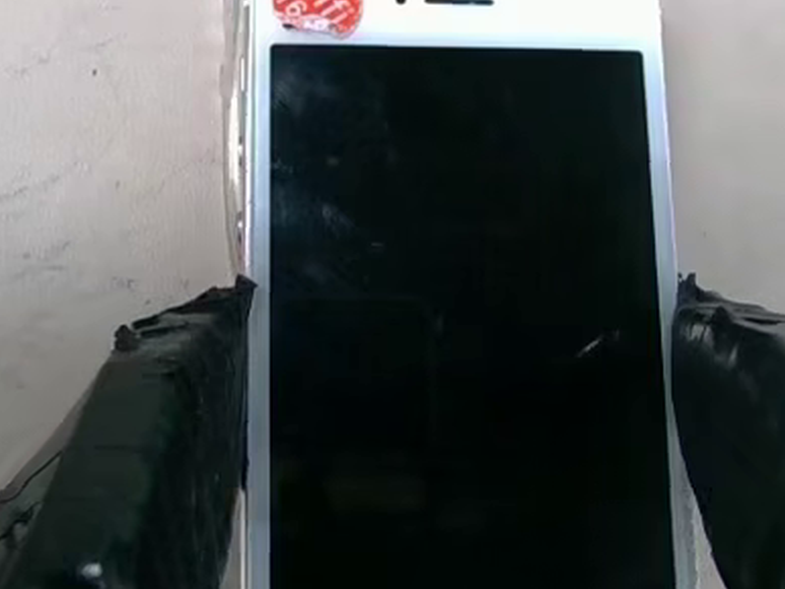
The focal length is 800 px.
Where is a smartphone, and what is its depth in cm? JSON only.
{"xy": [471, 549], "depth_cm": 9.4}
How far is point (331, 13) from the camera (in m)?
0.105
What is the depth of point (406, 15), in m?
0.106
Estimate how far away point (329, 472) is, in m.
0.094
